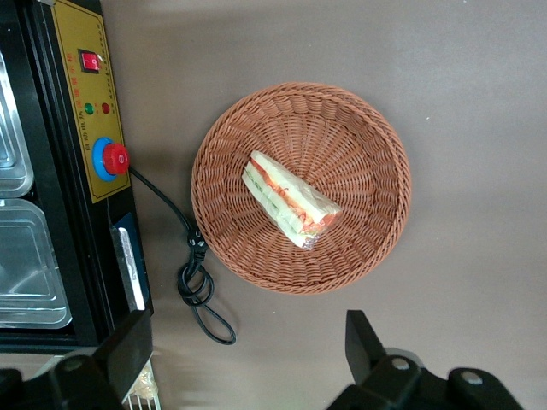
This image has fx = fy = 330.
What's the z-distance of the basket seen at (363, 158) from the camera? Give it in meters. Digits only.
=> 0.470
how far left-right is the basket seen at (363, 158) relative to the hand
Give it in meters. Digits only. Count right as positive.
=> 0.138
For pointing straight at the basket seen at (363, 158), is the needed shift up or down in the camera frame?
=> up
